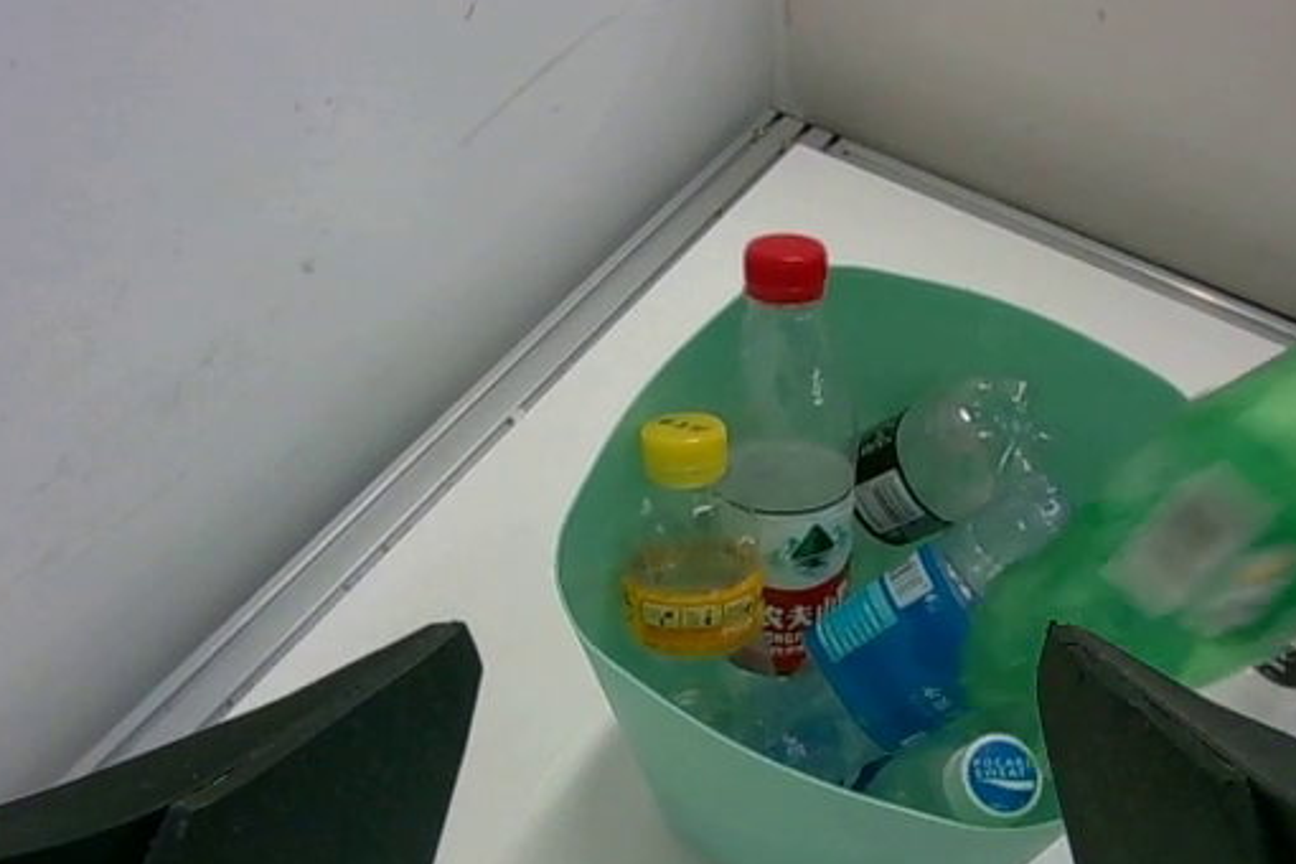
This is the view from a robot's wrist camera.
[request] 2 cm wide hole, the red cap pass or not
[reply] no
[request] At what distance from the camera does the yellow label located at (672, 623) appear, in cm? A rough figure will do.
[reply] roughly 39 cm
[request] Checking: how far is the yellow-capped bottle from my camera right now, in cm? A rough figure will do.
[reply] roughly 39 cm
[request] Compute the depth of the dark label located at (893, 512) in camera coordinates. I need it in cm. A rough figure will do.
[reply] roughly 43 cm
[request] Please compute the straight-line distance between the yellow-capped bottle located at (695, 580) and the yellow label located at (672, 623). I need it in cm. A rough figure will do.
[reply] roughly 2 cm
